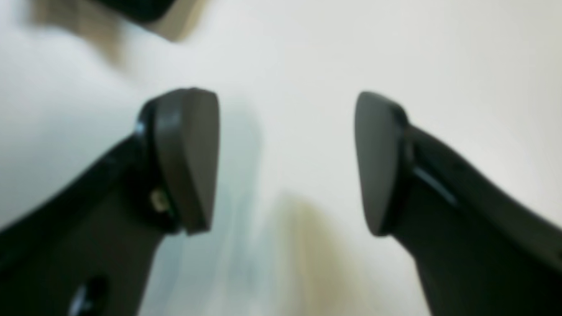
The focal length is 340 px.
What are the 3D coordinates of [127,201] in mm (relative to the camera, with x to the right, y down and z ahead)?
(-34, 10, 78)

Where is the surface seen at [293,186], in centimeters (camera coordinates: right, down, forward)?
(0.6, 1.3, 16.3)

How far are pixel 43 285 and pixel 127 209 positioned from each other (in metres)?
0.024

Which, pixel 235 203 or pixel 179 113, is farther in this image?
pixel 235 203

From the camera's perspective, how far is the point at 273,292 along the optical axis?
0.522ft

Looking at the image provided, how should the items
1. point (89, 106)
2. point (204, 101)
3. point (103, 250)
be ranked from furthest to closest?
point (89, 106) > point (204, 101) > point (103, 250)

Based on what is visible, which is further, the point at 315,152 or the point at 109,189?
the point at 315,152

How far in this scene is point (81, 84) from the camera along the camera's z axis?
16.0 cm

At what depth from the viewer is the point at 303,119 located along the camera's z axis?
16.4 centimetres

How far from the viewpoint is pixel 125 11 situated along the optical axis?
0.514ft

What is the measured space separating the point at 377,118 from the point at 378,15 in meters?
0.101

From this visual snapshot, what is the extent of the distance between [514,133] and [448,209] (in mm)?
133

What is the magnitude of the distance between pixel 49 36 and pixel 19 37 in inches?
0.54

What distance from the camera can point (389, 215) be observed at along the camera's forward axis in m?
0.087

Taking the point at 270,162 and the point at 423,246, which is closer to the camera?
the point at 423,246

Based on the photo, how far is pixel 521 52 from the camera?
0.171 meters

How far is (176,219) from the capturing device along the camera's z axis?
89 mm

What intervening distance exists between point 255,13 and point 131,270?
0.132 metres

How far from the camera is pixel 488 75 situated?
17.0 cm

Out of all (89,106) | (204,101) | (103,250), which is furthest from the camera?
(89,106)

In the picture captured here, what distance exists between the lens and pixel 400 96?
0.167 meters

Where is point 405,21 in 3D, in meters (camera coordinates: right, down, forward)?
(0.064, -0.070, 0.170)

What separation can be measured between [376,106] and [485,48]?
4.67 inches
